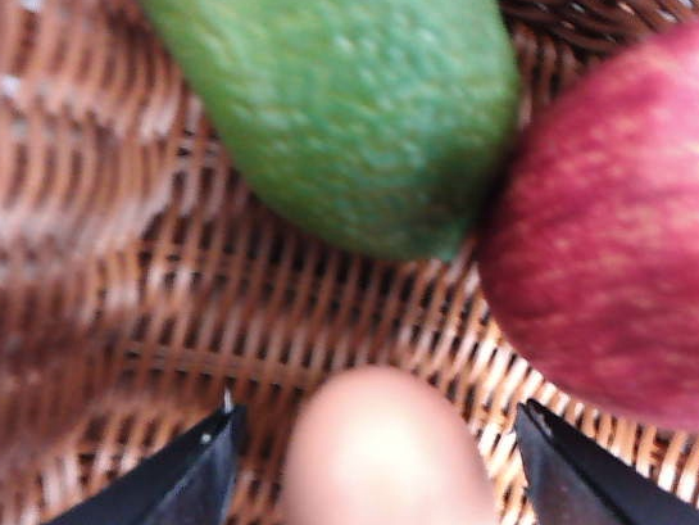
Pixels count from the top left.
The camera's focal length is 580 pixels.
**Which of the surface at (163,327) or the surface at (253,73) is the shorter distance from the camera?**
Going with the surface at (253,73).

**What's the range from the camera to the surface at (629,481)?**
Around 87 millimetres.

**How much distance lies between the surface at (640,249) and the surface at (629,481), point to point?**
Just about 38 millimetres.

**How far is the surface at (253,73) from the surface at (517,286)?**
~55 millimetres

**Please compare the surface at (517,286) and the surface at (243,430) and say which is nearer to the camera.**
The surface at (517,286) is the nearer one.

**Is the surface at (640,249) located more distant from the camera compared to the surface at (169,403)?**
No

